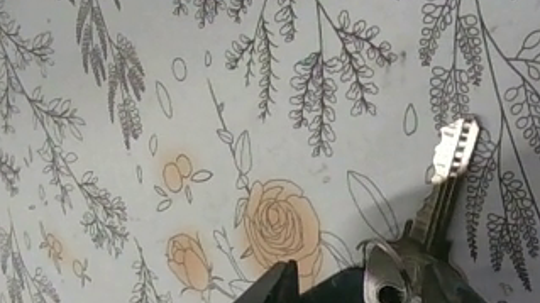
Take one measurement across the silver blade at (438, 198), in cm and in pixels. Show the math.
Physical size ≈ 3.1 cm
Endpoints: (424, 248), (461, 119)
Size in the image = √((461 - 424)² + (248 - 119)²) = 134 px
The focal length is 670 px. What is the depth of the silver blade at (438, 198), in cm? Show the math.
Distance from the camera = focal length × physical size / size in the image = 670 × 3.1 / 134 = 15.5 cm
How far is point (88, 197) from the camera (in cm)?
22.1
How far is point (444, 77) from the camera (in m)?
0.14
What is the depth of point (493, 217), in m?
0.14
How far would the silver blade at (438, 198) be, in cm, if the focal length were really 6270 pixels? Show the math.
Distance from the camera = focal length × physical size / size in the image = 6270 × 3.1 / 134 = 145.1 cm
